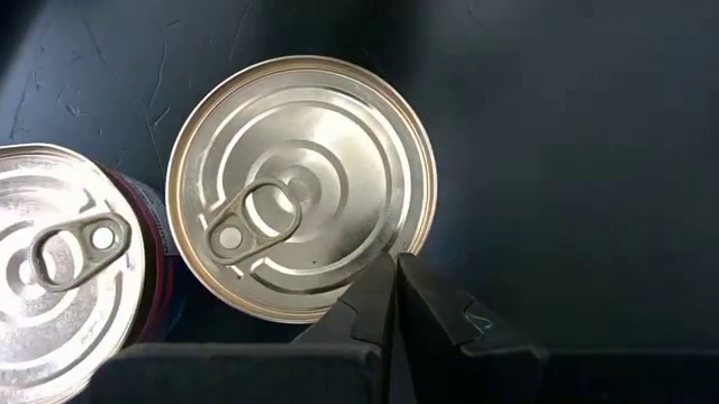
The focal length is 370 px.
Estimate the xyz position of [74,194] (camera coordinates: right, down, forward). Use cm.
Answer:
(-9.6, -0.4, 12.0)

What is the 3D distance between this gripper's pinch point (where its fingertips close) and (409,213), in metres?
0.022

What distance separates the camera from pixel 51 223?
119 millimetres

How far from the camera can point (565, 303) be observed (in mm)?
154

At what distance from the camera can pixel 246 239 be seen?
0.394 ft

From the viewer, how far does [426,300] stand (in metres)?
0.075

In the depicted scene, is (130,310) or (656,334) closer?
(130,310)

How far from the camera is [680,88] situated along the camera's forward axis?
16.4cm

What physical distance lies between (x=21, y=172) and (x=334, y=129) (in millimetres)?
105

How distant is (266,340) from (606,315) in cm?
14.5

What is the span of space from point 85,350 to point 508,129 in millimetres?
178

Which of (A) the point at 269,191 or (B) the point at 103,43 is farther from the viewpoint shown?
(B) the point at 103,43

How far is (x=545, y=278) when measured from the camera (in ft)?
0.510

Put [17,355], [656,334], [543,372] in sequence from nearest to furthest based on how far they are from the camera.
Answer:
[543,372]
[17,355]
[656,334]

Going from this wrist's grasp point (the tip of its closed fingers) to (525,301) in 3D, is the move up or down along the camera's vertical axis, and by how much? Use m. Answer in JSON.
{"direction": "down", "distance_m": 0.022}

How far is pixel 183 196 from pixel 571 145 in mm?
160

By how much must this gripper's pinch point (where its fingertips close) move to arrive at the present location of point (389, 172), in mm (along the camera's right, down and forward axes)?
(-1, -30, 16)

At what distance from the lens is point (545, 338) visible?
15.3 centimetres

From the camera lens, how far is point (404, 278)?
89 mm

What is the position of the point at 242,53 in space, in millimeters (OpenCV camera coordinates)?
(-56, -70, 167)

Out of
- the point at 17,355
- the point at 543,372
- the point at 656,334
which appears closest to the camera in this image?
the point at 543,372

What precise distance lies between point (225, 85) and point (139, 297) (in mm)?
73

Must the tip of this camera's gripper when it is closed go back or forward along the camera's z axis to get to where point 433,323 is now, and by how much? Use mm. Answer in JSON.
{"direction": "back", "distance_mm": 39}

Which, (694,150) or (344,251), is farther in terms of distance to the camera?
(694,150)

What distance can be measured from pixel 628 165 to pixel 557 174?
3.2 cm

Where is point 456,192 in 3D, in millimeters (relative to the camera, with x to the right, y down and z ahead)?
(41, -6, 160)

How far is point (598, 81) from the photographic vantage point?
0.541ft
